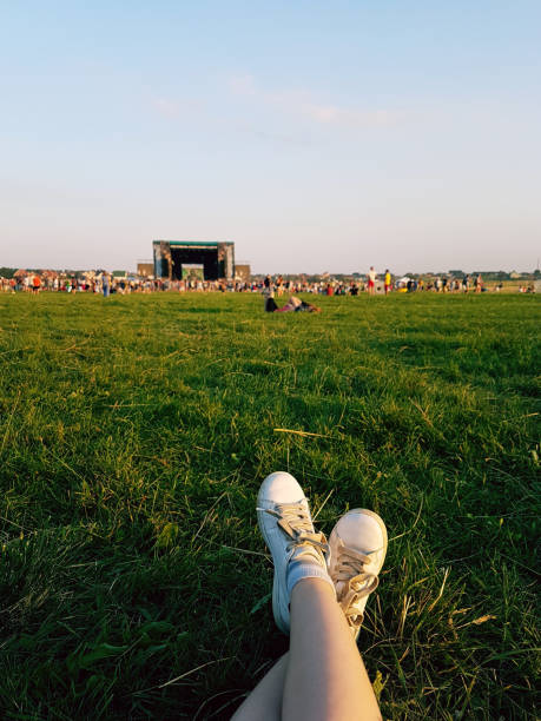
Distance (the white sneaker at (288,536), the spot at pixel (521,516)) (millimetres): 387
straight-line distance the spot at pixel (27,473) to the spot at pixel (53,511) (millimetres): 128
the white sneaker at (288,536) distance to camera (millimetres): 640
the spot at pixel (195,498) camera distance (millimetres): 768
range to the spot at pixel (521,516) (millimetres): 735
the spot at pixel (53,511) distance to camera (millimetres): 719
